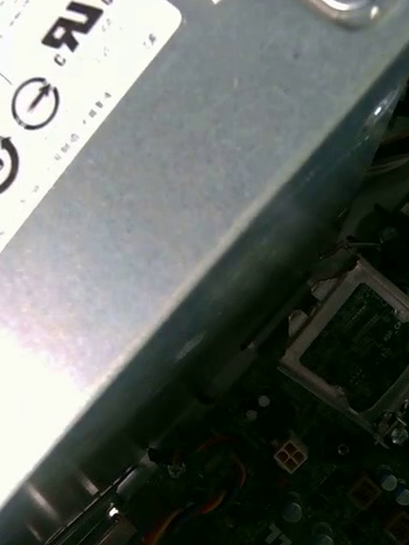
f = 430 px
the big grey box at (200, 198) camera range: 43 mm
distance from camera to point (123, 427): 80 mm
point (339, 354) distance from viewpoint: 174 mm
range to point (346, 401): 171 mm
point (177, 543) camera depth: 162 mm
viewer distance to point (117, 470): 146 mm
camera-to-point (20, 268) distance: 47 mm
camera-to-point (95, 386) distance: 45 mm
